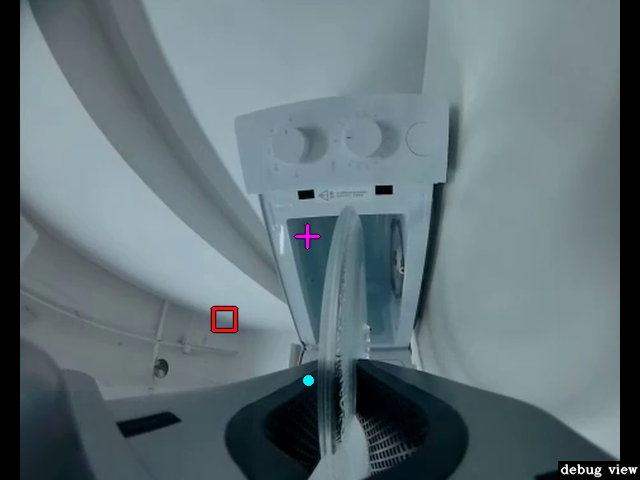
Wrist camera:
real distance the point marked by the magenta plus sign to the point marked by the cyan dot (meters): 0.27
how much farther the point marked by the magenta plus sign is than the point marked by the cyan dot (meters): 0.26
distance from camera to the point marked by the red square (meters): 2.43
